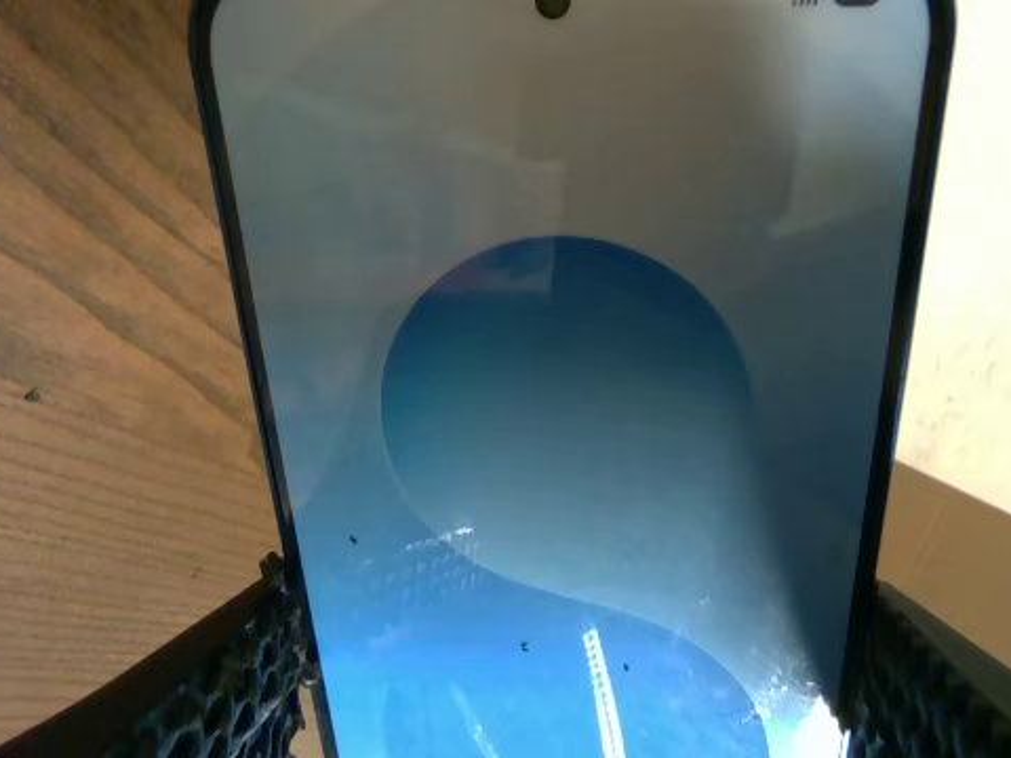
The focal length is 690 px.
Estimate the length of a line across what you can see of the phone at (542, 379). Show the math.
True size ≈ 7.2 cm
Opposite edges: (253, 379), (900, 379)
Size in pixels = 900 - 253 = 647 px
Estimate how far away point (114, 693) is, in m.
0.063
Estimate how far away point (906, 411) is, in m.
0.794
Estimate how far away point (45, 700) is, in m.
0.192
